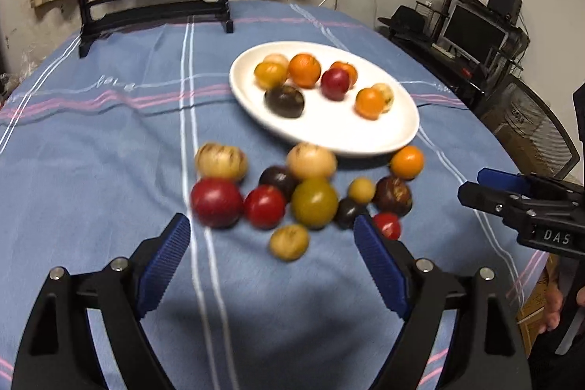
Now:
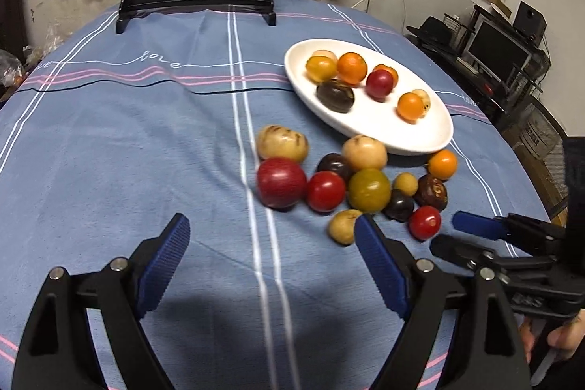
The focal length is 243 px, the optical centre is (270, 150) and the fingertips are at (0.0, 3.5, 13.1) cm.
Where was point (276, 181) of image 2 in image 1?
[208, 202]
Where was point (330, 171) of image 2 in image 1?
[270, 184]
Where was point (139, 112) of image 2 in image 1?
[94, 140]
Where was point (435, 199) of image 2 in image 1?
[395, 203]
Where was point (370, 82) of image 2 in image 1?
[324, 82]
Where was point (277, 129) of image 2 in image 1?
[211, 147]
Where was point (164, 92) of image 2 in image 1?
[116, 117]
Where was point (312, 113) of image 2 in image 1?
[257, 124]
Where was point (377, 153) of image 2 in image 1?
[322, 162]
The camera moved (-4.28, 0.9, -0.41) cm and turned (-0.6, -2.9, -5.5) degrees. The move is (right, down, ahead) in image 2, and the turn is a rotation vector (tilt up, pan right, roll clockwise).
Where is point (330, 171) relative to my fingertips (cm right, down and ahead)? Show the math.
Match in image 1: (270, 184)
Lens distortion: small
Corrected for the turn = (270, 184) rotated by (0.6, 2.9, 5.5) degrees = (279, 182)
Disparity in x = 279 - 330 = -51 px
Pixels from centre = 279 - 270 = 9 px
Depth = (focal length * move right - pixels from centre * move ahead) / disparity = (243 * (-4.28) - 9 * (-0.41)) / (-51) = (-1040.04 - (-3.69)) / (-51) = -1036.35 / (-51) = 20.3 cm
Right of the camera = (x - centre x) * depth / focal length = (330 - 270) * 20.3 / 243 = 5.0 cm
Down from the camera = (y - centre y) * depth / focal length = (171 - 150) * 20.3 / 243 = 1.8 cm
Offset = (right, down, depth) - fingertips = (5.0, 1.8, 20.3) - (0.0, 3.5, 13.1) = (5.0, -1.7, 7.2) cm
If I closed now, would that point be between the fingertips? no
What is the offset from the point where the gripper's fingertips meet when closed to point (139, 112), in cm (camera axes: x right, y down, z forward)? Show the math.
Match in image 1: (94, 140)
Lens distortion: too large to triangulate
Depth by eye: about 22.6 cm
Right of the camera: about -13.7 cm
Down from the camera: about -3.9 cm
Offset = (right, down, depth) - fingertips = (-13.7, -3.9, 22.6) - (0.0, 3.5, 13.1) = (-13.7, -7.4, 9.5) cm
If I closed now, would that point be between the fingertips? no
